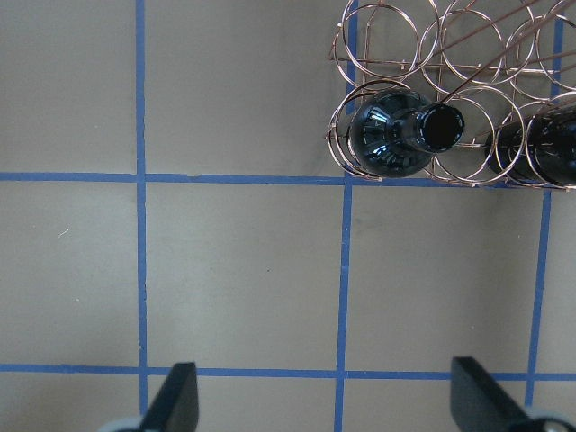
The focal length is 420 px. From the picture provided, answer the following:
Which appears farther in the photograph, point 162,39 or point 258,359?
point 258,359

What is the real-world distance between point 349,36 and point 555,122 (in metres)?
0.237

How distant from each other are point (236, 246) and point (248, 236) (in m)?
0.019

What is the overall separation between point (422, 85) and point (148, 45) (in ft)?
1.046

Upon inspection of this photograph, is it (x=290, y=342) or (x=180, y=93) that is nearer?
(x=180, y=93)

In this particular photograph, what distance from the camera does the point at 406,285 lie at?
50.5 cm

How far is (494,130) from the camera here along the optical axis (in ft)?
1.487

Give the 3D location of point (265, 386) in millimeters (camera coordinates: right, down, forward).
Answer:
(-35, 216, 519)

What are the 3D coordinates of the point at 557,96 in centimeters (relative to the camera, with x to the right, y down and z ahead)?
(30.0, -13.2, 47.0)

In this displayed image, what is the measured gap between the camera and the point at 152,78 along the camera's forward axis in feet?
1.570

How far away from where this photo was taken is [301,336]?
1.679ft

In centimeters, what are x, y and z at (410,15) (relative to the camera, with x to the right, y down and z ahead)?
(13.4, -22.5, 47.4)

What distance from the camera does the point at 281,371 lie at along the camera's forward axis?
51.7 cm

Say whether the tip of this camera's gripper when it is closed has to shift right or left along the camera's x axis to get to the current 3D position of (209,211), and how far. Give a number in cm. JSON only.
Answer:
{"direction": "left", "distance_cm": 11.1}

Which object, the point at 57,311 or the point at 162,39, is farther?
the point at 57,311

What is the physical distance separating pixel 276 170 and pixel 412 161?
0.667ft

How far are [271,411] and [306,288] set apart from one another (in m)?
0.165

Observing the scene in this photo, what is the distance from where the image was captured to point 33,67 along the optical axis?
477mm

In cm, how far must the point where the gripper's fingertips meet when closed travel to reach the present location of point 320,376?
38.6

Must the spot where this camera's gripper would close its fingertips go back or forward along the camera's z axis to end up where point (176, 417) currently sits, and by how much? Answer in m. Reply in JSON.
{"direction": "back", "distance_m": 0.041}

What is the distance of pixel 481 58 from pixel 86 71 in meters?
0.454

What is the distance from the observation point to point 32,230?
1.630 ft

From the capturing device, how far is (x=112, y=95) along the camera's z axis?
0.481 m

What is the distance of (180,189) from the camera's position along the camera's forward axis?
19.38 inches

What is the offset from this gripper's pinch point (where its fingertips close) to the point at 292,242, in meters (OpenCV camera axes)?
(-0.011, -0.025, 0.340)
